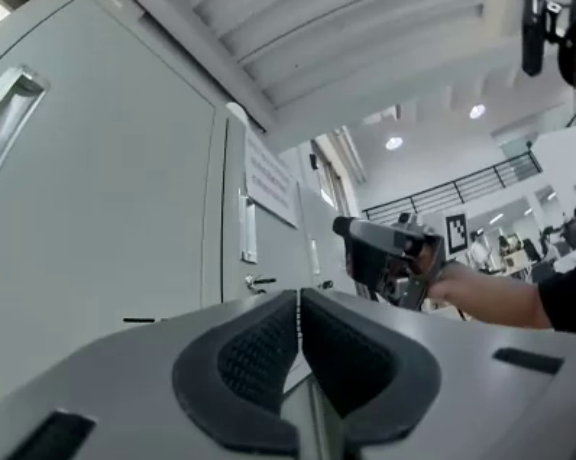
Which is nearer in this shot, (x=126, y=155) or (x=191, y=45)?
(x=126, y=155)

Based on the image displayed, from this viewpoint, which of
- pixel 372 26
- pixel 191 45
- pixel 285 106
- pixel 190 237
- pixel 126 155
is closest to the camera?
pixel 126 155

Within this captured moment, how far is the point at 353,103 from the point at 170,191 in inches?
58.72

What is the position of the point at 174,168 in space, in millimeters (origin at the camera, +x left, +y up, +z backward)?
(137, 69, -238)

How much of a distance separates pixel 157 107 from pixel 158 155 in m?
0.07

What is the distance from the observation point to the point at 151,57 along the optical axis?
8.52 inches

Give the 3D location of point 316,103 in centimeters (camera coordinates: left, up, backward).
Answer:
(-20.4, 93.1, -142.4)

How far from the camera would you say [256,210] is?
359 millimetres

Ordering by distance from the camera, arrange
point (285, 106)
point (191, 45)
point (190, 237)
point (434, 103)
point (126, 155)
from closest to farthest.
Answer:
point (126, 155), point (190, 237), point (191, 45), point (285, 106), point (434, 103)

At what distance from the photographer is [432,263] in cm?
24.8

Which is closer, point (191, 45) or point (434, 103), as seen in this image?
point (191, 45)

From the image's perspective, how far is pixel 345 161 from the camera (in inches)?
222.02

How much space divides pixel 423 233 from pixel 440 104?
5.95 m

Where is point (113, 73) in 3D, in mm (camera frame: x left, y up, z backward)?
(201, 165, -169)

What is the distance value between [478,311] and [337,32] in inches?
61.61

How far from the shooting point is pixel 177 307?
20.6cm

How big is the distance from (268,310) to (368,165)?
6.89m

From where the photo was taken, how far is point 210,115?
1.044 feet

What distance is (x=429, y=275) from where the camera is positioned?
25.4cm

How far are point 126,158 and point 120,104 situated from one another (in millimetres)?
64

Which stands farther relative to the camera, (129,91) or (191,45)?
(191,45)

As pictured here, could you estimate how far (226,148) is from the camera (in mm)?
340

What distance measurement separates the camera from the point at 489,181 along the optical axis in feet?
15.99
